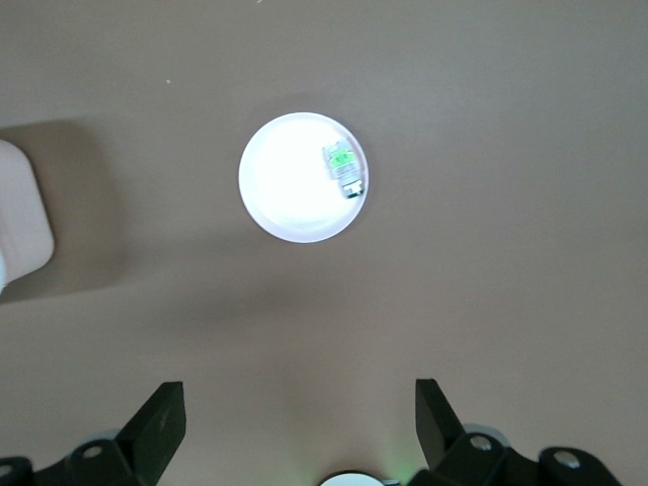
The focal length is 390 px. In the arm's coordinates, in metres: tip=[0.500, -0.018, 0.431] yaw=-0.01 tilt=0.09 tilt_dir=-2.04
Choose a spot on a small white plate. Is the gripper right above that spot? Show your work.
Small white plate: pixel (291, 192)
Where the gripper would land: (327, 229)
Gap right in the image ≈ -0.053 m
Gap up in the image ≈ 0.053 m
Image right, in the arm's axes = (cos(yaw), sin(yaw)) = (cos(-0.01), sin(-0.01)) = (1.000, -0.010)
Image up, in the arm's axes = (-sin(yaw), cos(yaw)) = (0.010, 1.000)
Move = gap right × image right + gap up × image up = -0.053 × (1.000, -0.010) + 0.053 × (0.010, 1.000) = (-0.052, 0.054) m
Goal = tip + move = (0.500, -0.018) + (-0.052, 0.054) = (0.448, 0.036) m
Distance to move = √((-0.052)² + 0.054²) = 0.075 m
Lined up (within 0.02 m)? 0.075 ≥ 0.02, so no
